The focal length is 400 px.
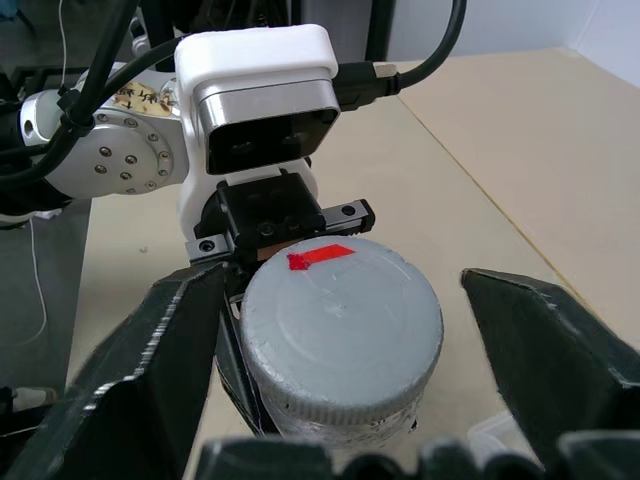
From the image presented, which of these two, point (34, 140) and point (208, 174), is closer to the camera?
point (208, 174)

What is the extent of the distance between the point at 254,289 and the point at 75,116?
0.100 meters

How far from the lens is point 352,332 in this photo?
9.0 cm

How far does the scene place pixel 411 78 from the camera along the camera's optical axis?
14.8cm

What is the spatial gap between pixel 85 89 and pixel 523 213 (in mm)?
409

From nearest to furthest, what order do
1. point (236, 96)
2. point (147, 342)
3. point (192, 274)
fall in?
point (147, 342) → point (192, 274) → point (236, 96)

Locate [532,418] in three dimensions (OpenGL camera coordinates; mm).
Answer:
(41, -34, -75)

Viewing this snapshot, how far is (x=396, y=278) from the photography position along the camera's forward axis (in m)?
0.101

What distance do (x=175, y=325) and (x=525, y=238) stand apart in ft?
1.288

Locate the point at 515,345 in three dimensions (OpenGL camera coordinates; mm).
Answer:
(41, -21, -80)

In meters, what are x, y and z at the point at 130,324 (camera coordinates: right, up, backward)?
(-0.031, -0.014, -0.066)

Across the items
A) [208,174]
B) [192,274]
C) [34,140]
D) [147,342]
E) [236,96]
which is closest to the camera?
[147,342]

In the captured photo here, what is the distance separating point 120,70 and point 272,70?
63 millimetres

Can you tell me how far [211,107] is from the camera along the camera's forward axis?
0.112m

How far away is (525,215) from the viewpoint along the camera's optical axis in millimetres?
411

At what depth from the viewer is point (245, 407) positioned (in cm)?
11.7

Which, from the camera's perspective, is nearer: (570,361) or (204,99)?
(570,361)

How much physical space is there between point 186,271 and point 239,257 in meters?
0.057

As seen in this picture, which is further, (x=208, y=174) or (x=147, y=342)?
(x=208, y=174)

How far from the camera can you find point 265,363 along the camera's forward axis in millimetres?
84

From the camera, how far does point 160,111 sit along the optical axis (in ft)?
0.647

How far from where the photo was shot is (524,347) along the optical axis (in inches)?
3.01

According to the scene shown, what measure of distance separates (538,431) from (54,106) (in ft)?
0.784
